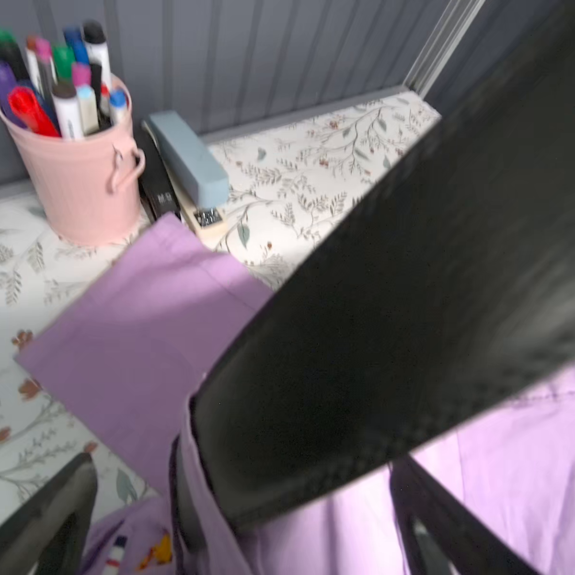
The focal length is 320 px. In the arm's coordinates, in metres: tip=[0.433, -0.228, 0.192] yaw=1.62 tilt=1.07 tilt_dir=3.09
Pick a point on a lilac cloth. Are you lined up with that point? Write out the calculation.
Lilac cloth: at (142, 339)
Spot straight below the gripper: (201, 498)
Offset right in the image ~ -0.059 m
Offset up in the image ~ 0.111 m
Image right, in the arm's axes = (cos(yaw), sin(yaw)) = (cos(1.62), sin(1.62)) = (-0.049, 0.999)
Image up, in the arm's axes = (-sin(yaw), cos(yaw)) = (-0.999, -0.049)
Move = offset right * image right + offset up * image up = -0.059 * (-0.049, 0.999) + 0.111 * (-0.999, -0.049) = (-0.108, -0.064) m
Target = tip + move = (0.433, -0.228) + (-0.108, -0.064) = (0.325, -0.292) m
Length of the move = sqrt((-0.108)**2 + (-0.064)**2) = 0.126 m
Lined up (within 0.02 m)? 0.126 >= 0.02, so no
